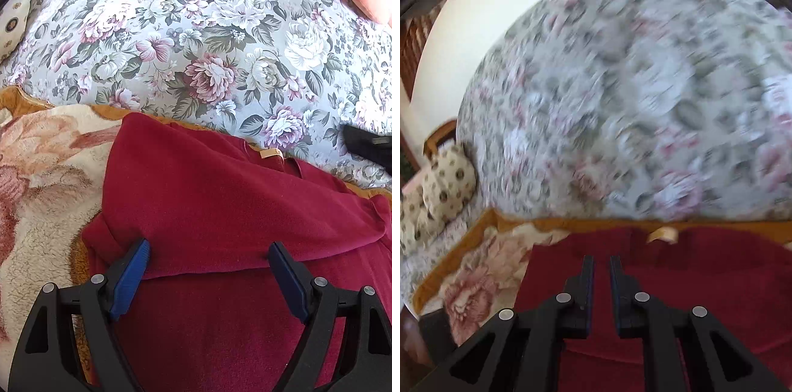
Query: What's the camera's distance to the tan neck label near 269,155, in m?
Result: 0.258
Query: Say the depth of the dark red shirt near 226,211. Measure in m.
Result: 0.133
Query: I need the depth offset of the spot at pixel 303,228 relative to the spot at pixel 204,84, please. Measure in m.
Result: -0.118
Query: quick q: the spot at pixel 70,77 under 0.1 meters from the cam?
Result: no
